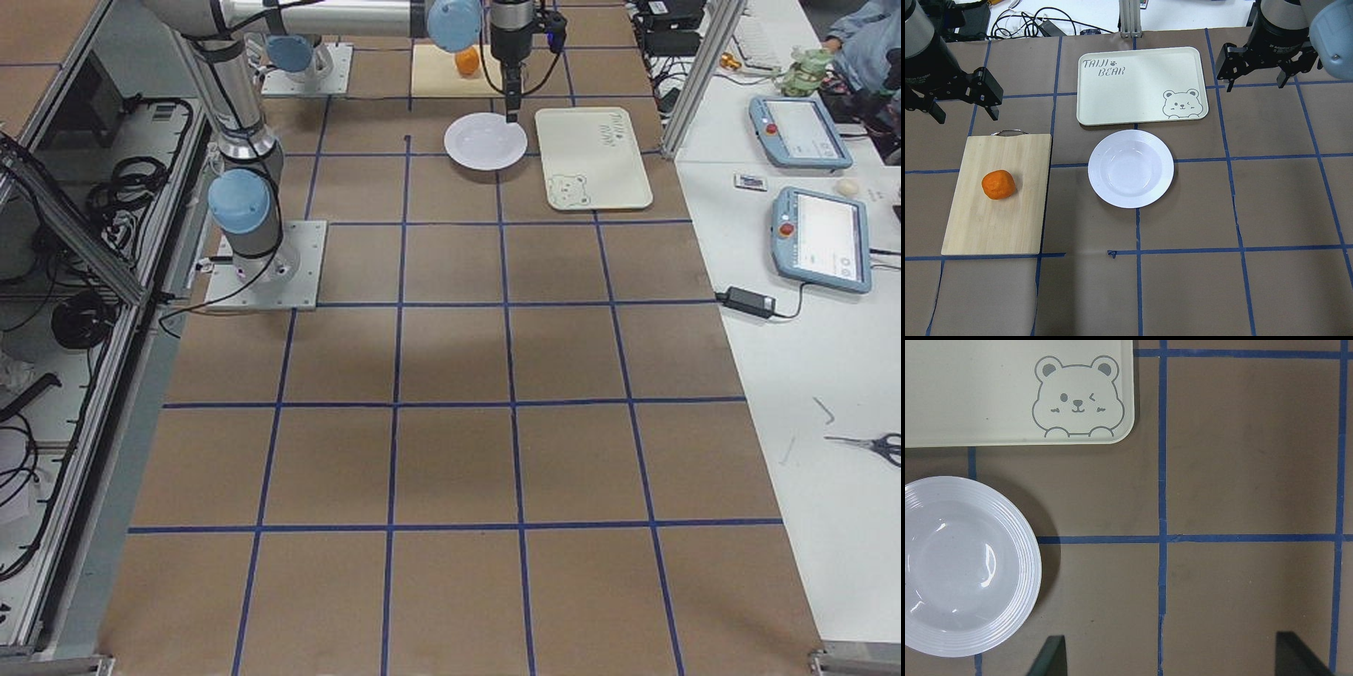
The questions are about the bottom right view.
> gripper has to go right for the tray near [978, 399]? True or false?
False.
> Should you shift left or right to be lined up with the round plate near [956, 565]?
Left.
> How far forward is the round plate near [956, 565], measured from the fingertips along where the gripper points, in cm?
28.6 cm.
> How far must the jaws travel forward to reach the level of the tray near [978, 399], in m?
0.294 m.
